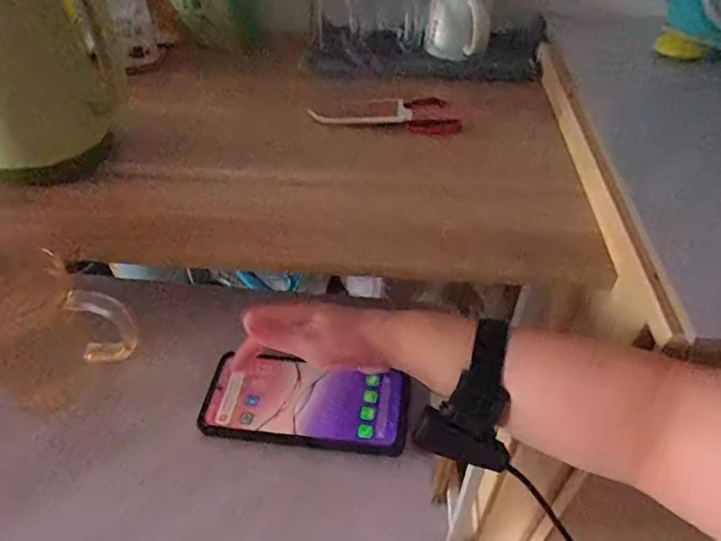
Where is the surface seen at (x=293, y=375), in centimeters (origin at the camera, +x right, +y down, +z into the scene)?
(-5.6, 8.8, 46.1)

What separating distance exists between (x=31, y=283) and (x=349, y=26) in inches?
19.61

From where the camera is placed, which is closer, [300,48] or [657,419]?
[657,419]

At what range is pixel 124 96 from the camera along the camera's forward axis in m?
0.519

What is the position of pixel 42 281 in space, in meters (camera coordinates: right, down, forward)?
(-0.267, 0.010, 0.460)

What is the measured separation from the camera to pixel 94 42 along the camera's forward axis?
0.481m

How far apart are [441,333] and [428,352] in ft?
0.058

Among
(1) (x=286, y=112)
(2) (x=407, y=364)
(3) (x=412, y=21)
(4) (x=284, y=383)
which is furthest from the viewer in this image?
(1) (x=286, y=112)

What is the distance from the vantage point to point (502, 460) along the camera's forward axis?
41.3cm

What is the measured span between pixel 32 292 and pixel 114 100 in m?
0.191

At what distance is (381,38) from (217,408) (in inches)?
21.97

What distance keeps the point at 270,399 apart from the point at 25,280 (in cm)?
22.6

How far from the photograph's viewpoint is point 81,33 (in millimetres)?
479

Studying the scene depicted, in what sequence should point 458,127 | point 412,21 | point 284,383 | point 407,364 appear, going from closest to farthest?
1. point 407,364
2. point 284,383
3. point 458,127
4. point 412,21

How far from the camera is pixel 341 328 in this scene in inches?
16.03

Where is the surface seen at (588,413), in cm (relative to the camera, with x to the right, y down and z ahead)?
(14.7, 9.2, 35.4)

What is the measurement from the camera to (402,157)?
0.636 meters

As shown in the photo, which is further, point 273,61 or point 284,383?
point 273,61

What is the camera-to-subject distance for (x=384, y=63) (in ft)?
2.612

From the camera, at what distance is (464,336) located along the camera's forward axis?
1.312 ft

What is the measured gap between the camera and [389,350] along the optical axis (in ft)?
1.341

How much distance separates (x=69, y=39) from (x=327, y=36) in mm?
362
